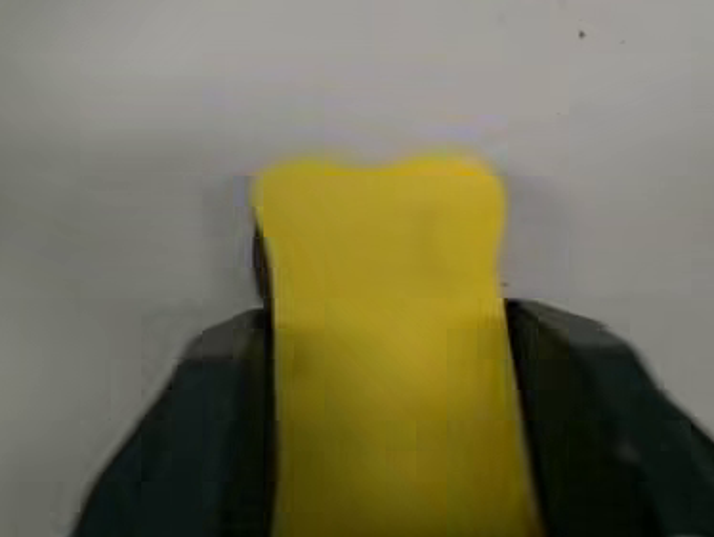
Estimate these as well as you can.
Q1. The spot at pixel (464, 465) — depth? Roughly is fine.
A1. 88 millimetres

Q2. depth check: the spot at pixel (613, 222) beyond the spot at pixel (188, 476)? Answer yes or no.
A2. Yes

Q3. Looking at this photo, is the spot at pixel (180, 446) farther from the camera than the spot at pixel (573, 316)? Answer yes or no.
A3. No

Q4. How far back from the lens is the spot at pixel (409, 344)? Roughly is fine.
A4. 94 millimetres

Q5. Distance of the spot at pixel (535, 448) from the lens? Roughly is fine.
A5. 88 millimetres

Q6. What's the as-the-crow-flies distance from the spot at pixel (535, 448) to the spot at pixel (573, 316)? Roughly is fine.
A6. 16 millimetres

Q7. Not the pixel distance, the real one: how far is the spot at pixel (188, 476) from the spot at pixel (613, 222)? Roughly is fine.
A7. 80 millimetres

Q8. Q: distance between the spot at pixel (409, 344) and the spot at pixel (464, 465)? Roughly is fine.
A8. 16 millimetres

